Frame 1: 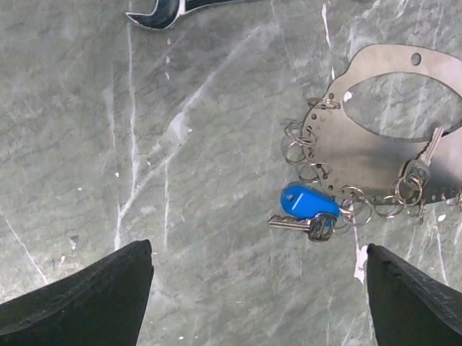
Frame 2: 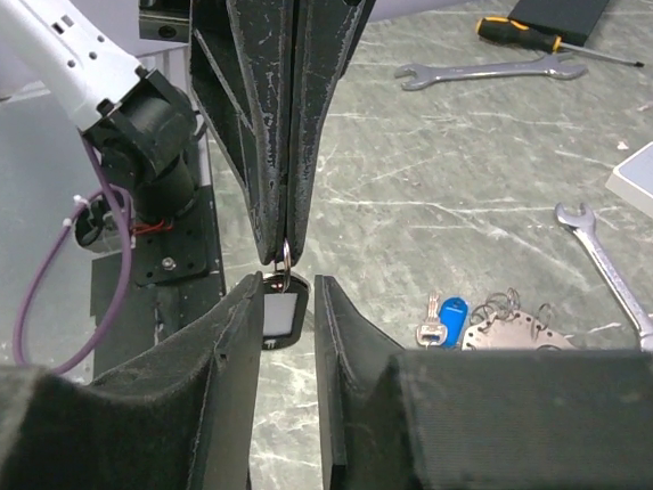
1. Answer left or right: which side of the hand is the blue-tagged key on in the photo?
right
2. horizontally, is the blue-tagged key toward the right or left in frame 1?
right
